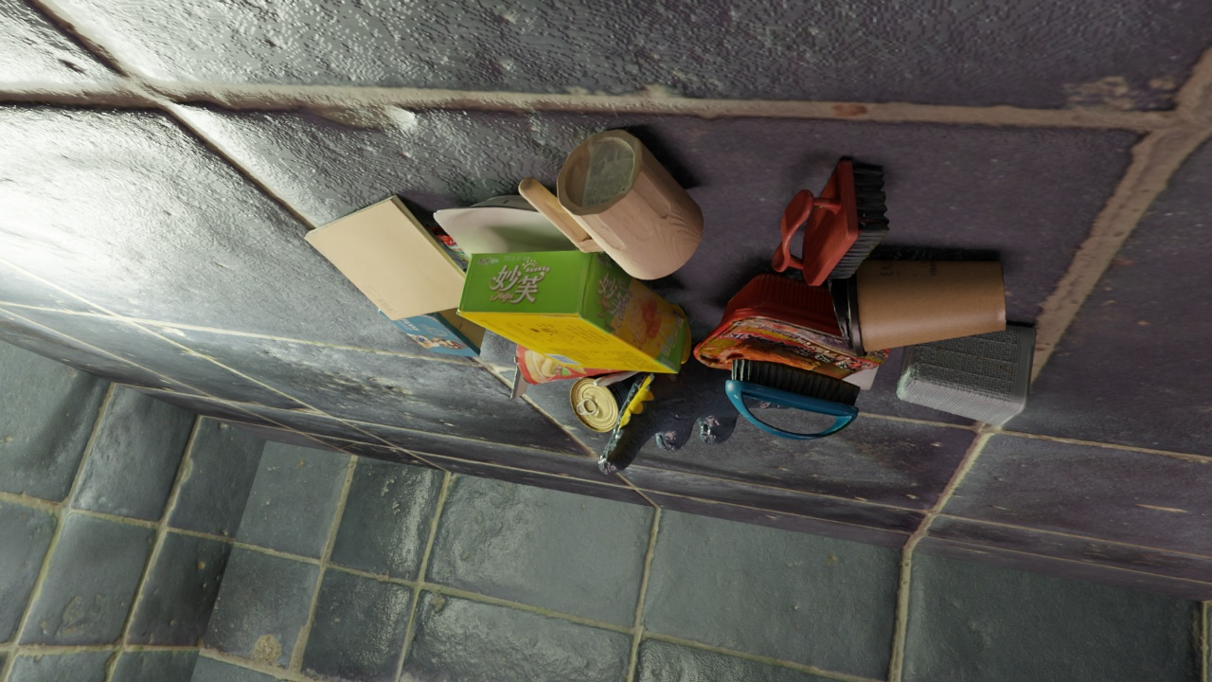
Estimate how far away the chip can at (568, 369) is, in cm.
106.1
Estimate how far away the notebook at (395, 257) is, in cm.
98.6
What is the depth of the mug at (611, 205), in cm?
71.5
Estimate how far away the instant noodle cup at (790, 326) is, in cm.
92.1
